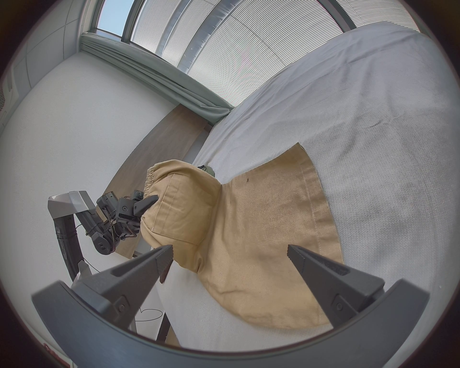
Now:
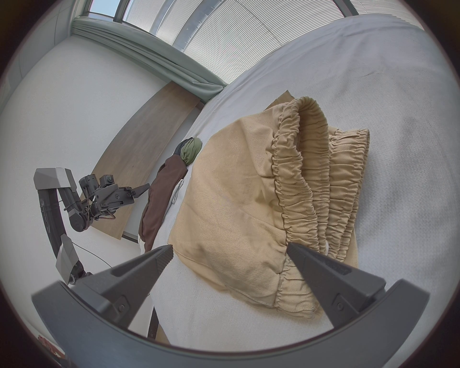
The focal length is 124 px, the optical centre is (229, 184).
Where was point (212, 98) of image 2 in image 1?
[219, 121]
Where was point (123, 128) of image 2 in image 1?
[134, 150]
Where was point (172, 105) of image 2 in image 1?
[181, 127]
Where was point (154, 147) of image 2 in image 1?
hidden
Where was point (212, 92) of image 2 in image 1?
[219, 115]
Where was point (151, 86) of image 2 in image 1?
[159, 108]
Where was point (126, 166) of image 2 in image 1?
[137, 188]
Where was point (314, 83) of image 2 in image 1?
[323, 130]
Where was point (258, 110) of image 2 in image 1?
[270, 151]
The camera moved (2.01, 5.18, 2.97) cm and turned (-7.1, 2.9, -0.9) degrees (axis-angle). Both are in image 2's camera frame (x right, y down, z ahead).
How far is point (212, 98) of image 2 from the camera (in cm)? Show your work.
In image 1: (219, 121)
Lens distortion: too large to triangulate
Depth by eye ≈ 107.9 cm
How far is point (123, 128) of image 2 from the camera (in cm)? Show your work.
In image 1: (134, 150)
Lens distortion: too large to triangulate
Depth by eye ≈ 73.4 cm
